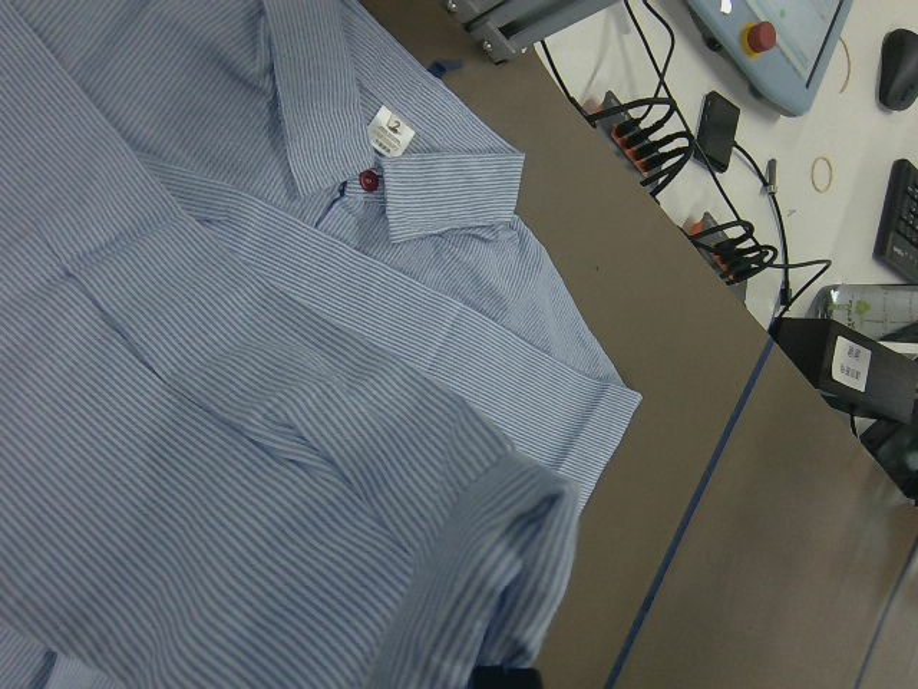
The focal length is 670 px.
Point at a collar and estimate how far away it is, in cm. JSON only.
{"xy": [432, 180], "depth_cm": 40.9}
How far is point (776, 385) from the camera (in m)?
0.633
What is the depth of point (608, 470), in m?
0.521
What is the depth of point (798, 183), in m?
0.806
